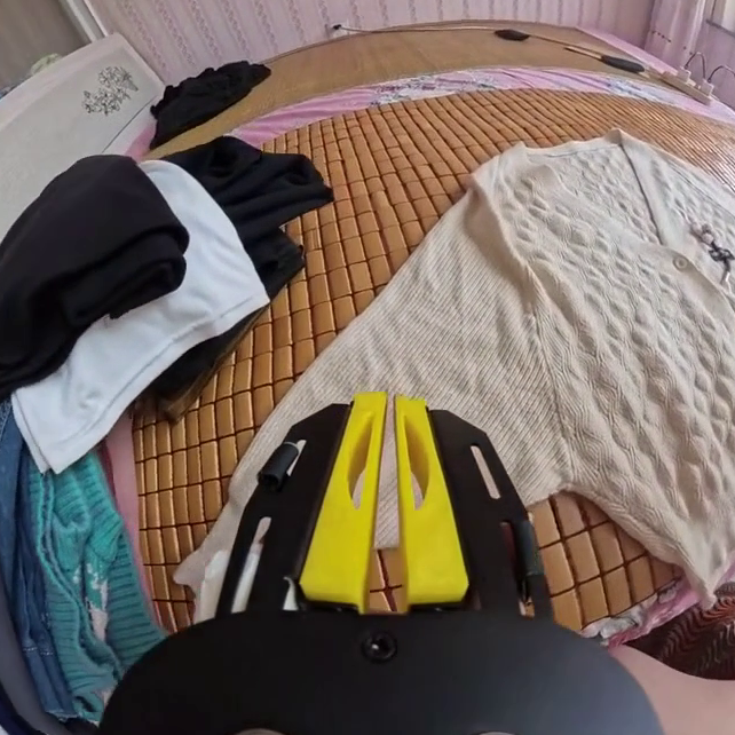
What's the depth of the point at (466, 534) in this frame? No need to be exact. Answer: Its depth is about 7 centimeters.
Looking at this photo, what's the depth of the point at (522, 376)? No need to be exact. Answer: About 25 centimeters.
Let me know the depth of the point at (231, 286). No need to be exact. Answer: I'd say 25 centimeters.
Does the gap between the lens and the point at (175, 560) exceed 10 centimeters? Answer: yes
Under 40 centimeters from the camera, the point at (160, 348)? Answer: yes
